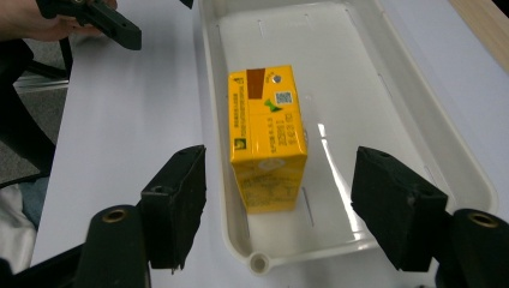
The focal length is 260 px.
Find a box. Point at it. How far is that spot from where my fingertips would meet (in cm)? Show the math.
Where the fingertips would meet: at (274, 159), depth ≈ 11.2 cm
Box: at (268, 131), depth ≈ 14.0 cm
Forward = object depth - fingertip depth = 14.0 - 11.2 = 2.8 cm
Right of the fingertips ≈ -0.1 cm
Down from the fingertips ≈ -1.3 cm
Distance = √(forward² + right² + down²) = √(2.8² + (-0.1)² + (-1.3)²) = 3.1 cm
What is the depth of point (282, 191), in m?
0.179
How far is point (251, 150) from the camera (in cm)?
13.5
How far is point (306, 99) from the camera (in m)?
0.285
